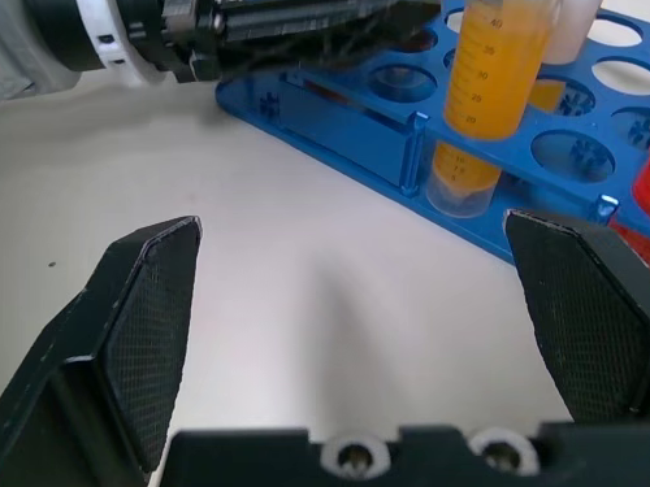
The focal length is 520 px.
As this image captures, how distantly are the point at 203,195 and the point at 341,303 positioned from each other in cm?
8.0

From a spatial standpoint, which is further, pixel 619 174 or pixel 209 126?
pixel 209 126

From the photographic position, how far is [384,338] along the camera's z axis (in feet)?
0.598

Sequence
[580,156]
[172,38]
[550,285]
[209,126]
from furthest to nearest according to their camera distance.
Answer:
[209,126], [580,156], [172,38], [550,285]

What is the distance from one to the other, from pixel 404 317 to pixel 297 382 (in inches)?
1.81

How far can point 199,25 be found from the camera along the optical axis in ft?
0.523

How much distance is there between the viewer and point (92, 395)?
6.3cm

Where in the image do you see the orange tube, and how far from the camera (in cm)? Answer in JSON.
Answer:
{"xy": [502, 38], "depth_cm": 15.6}

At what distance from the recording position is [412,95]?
8.29 inches

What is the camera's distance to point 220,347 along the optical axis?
0.178 m

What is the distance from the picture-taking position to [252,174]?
23.3 cm

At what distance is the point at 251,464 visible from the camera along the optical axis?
5.0cm

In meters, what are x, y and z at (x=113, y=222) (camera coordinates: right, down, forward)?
(-0.088, -0.009, 0.212)

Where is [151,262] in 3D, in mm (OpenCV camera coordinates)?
(-27, 3, 78)

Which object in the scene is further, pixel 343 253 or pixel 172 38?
pixel 343 253

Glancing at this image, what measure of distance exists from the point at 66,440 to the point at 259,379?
0.112 meters

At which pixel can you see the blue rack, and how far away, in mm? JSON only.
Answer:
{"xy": [627, 162], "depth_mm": 181}

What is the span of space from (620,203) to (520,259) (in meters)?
0.092

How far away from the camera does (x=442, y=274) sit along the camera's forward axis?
0.660 feet
